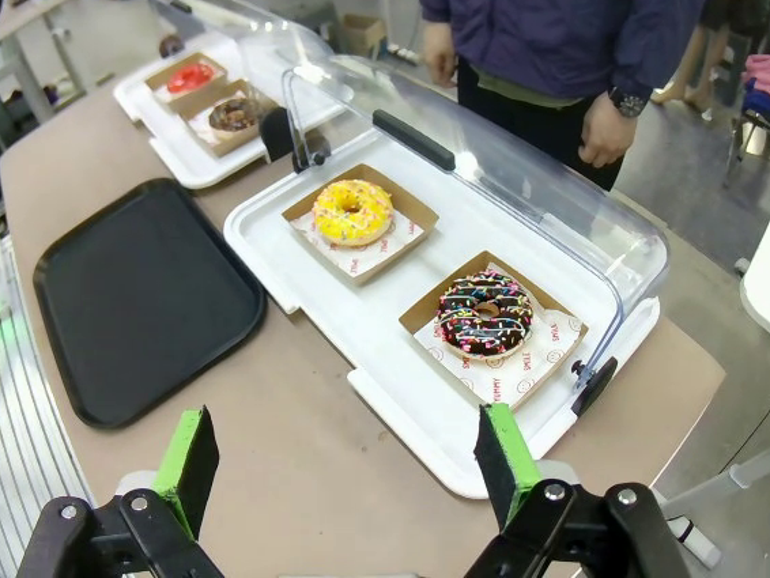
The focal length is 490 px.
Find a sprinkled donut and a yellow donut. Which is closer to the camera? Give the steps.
Sprinkled donut: pixel (483, 313), depth ≈ 45.9 cm
Yellow donut: pixel (354, 210), depth ≈ 57.4 cm
Comparison: 45.9 < 57.4
Closer: sprinkled donut
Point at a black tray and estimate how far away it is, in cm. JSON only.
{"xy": [148, 298], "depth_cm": 56.4}
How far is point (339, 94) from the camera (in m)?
0.453
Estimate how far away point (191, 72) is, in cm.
83.0
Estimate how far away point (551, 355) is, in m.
0.445
